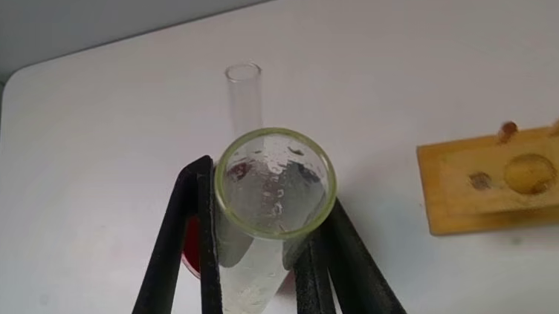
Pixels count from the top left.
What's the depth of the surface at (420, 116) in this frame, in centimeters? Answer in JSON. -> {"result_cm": 38.5}
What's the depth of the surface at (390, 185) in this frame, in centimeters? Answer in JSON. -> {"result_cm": 37.4}
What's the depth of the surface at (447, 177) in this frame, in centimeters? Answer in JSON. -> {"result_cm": 28.0}
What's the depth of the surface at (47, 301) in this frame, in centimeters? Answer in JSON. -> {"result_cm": 40.3}
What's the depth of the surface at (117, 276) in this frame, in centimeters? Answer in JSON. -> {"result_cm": 39.5}
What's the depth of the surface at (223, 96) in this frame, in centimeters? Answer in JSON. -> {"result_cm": 42.7}
